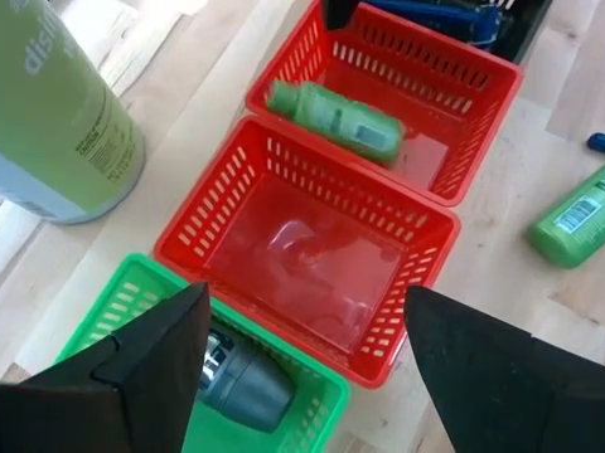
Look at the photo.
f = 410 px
> Range to the bright green bottle at (337,115)?
(A) 19.9 cm (B) 13.5 cm (C) 29.4 cm (D) 43.4 cm
(C)
> How far does the green basket at (126,293) lie from the point of view of this shot?
(A) 5.1 cm (B) 11.1 cm (C) 24.4 cm
(C)
> The point at (507,332) or the dark grey bottle at (243,383): which one is farther away from the camera?
(A) the dark grey bottle at (243,383) (B) the point at (507,332)
(A)
> Figure out whether the point at (543,107) or the point at (82,205) is nearer the camera.
(A) the point at (543,107) (B) the point at (82,205)
(B)
> Estimate the distance from the camera to the point at (523,204).
(A) 31.0 cm (B) 61.5 cm
(A)
> The dark grey bottle at (243,383) from the green basket at (126,293), distance?
(A) 31.6 cm (B) 9.0 cm (C) 16.9 cm
(B)
